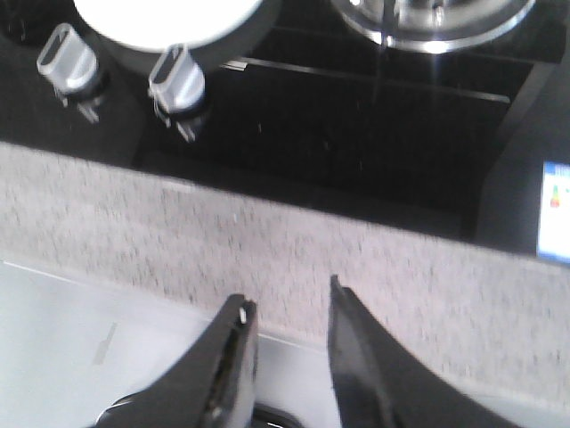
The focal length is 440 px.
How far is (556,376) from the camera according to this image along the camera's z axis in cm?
25.5

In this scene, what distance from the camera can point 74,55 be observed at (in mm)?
352

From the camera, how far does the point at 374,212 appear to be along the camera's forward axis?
0.988 ft

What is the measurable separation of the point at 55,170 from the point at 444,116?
0.302 m

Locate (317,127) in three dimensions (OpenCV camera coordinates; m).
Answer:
(0.027, -0.057, 0.332)

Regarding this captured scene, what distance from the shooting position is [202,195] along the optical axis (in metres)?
0.326

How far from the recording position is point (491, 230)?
0.940 ft

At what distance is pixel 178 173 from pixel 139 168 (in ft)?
0.105

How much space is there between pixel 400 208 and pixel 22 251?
0.900 ft

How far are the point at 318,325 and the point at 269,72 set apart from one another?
20.1 cm

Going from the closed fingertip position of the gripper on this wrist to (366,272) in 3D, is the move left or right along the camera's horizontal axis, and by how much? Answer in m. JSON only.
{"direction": "right", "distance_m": 0.053}

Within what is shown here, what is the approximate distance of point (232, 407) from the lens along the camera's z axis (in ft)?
0.258

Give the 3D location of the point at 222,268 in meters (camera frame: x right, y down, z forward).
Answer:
(-0.042, 0.045, 0.303)

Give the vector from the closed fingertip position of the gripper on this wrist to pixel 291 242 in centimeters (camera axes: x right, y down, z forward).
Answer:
(0.4, -0.5, 18.9)

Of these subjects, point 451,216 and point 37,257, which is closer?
point 451,216

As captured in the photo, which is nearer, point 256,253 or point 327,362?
point 327,362

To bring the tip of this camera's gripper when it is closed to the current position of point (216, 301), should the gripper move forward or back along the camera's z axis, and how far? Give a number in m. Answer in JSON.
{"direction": "forward", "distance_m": 0.178}

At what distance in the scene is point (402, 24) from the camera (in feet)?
1.136

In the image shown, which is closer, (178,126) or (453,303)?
(453,303)

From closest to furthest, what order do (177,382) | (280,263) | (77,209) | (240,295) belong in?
(177,382), (240,295), (280,263), (77,209)

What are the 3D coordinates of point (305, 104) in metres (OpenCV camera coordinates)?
(0.018, -0.077, 0.340)

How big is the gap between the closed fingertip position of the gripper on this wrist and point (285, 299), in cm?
17.7

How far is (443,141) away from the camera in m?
0.315

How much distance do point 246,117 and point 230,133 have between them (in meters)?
0.018

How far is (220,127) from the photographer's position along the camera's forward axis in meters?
0.342

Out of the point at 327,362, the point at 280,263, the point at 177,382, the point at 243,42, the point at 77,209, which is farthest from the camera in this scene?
the point at 243,42

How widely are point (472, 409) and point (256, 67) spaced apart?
1.085 ft
